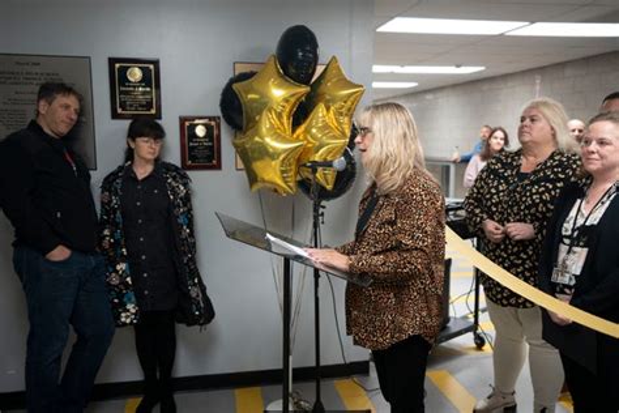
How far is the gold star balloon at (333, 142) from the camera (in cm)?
206.8
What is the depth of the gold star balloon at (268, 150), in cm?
201.8
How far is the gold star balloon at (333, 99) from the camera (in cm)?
220.1
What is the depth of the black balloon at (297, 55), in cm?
214.5
